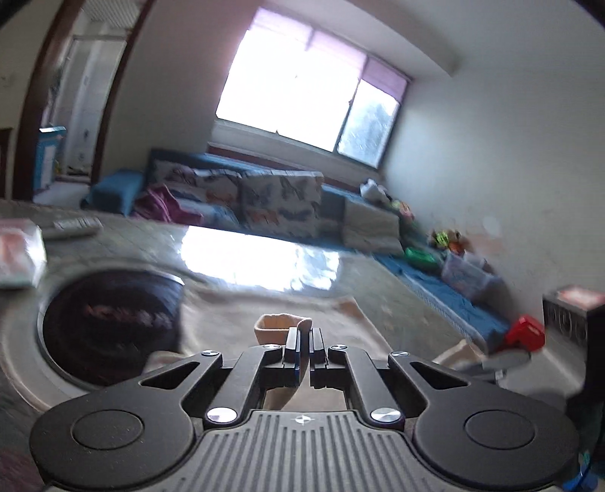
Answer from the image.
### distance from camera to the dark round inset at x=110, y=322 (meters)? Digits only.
0.27

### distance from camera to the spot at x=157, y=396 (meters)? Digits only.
0.06

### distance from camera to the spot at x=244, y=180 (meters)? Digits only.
1.85

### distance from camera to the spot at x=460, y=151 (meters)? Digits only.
2.28

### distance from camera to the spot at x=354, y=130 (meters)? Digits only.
2.98

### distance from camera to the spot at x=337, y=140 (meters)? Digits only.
2.95

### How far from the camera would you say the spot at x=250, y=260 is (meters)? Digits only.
0.55

